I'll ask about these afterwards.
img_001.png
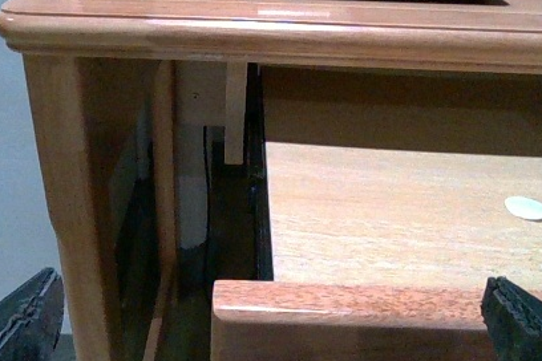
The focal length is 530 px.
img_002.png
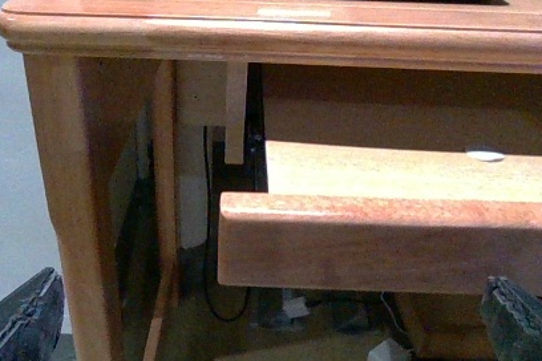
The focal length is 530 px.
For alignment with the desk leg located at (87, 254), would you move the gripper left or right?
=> Looks like left.
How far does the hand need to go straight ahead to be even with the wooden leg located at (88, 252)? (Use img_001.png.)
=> Estimated 25.6cm.
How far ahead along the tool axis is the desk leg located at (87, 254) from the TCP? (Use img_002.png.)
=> 25.7cm along the approach axis.
